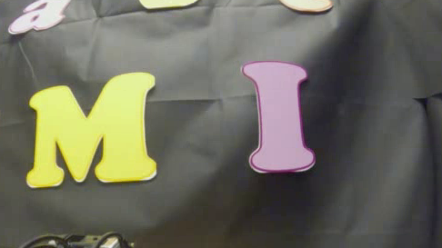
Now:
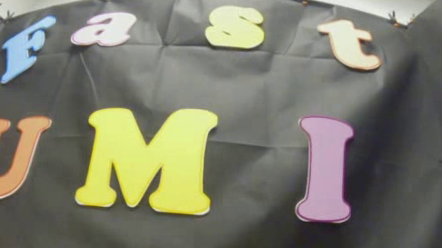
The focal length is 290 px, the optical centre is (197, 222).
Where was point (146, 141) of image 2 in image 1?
[86, 113]
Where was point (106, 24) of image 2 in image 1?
[42, 9]
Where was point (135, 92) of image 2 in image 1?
[72, 67]
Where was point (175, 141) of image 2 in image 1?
[114, 108]
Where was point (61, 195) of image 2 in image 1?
[15, 182]
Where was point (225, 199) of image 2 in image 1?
[172, 160]
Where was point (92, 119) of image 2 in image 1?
[32, 102]
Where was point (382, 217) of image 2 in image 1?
[353, 162]
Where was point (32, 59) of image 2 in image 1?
out of view
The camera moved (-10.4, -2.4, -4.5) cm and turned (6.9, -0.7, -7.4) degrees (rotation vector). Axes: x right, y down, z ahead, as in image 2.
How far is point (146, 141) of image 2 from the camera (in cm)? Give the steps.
Match in image 1: (86, 113)
Lens distortion: too large to triangulate
Estimated depth: about 76.6 cm
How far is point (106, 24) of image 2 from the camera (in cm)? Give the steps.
Match in image 1: (42, 9)
Lens distortion: too large to triangulate
Estimated depth: about 83.7 cm
